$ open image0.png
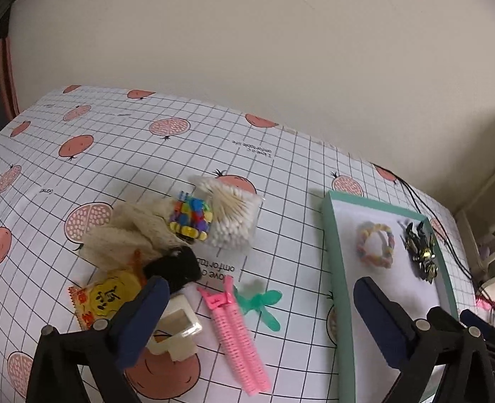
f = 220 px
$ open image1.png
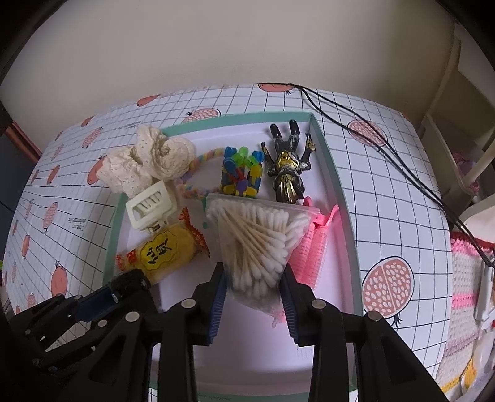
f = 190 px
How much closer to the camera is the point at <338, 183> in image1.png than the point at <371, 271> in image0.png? 80 millimetres.
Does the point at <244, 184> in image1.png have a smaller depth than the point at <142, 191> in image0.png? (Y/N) Y.
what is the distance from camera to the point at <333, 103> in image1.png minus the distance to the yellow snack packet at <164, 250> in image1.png Approx. 107 millimetres.
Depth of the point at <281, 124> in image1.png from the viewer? Approx. 220 millimetres.
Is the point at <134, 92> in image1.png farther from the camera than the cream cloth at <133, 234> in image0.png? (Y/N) Y.
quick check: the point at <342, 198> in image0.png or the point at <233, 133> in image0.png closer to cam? The point at <342, 198> in image0.png.
